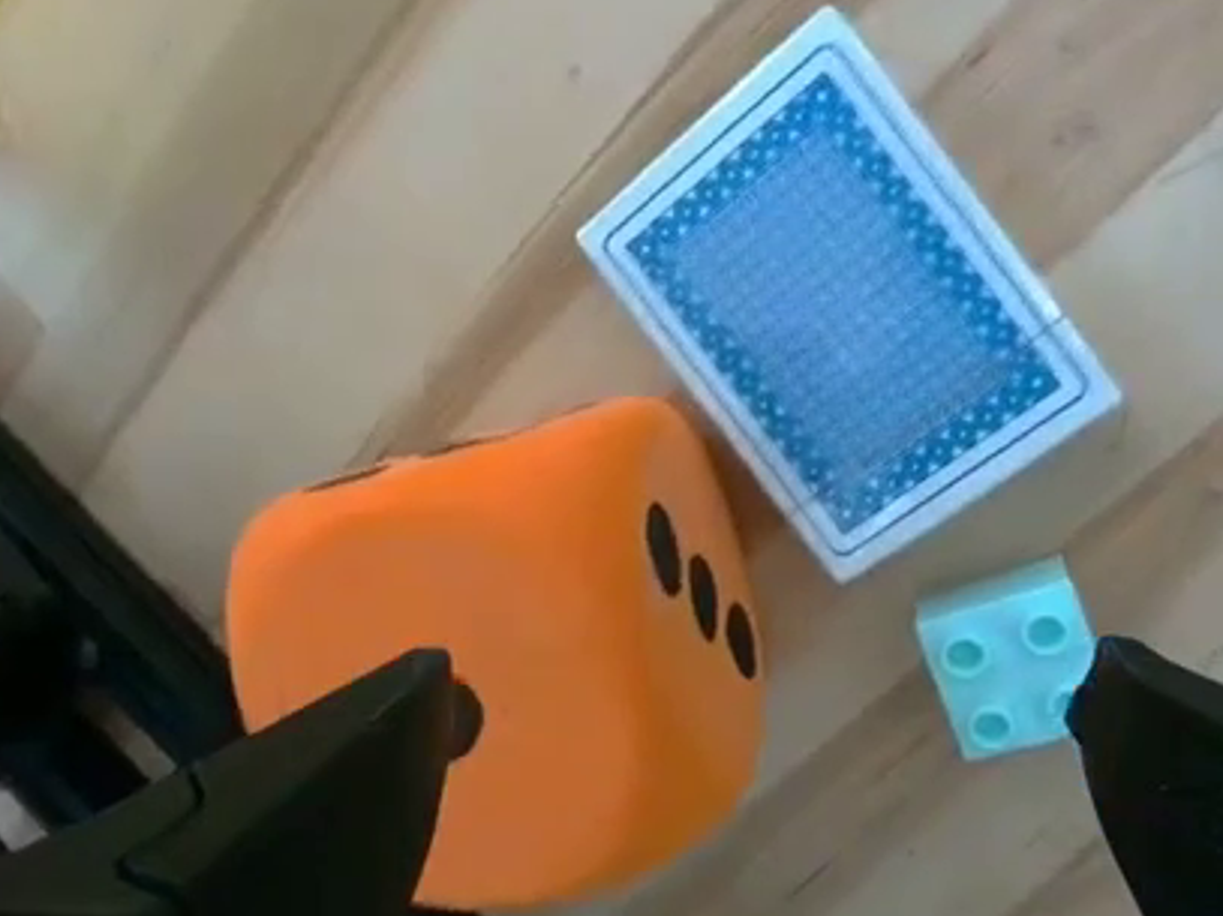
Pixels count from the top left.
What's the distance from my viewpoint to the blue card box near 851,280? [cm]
About 18.8 cm.
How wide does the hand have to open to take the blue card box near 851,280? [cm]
It measures about 6.6 cm.
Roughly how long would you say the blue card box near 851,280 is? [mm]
Estimated 92 mm.
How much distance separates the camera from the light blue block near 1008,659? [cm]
Estimated at 19.5 cm.
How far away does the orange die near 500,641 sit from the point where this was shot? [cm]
15.6 cm.
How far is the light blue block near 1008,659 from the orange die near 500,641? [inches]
About 4.0 in.
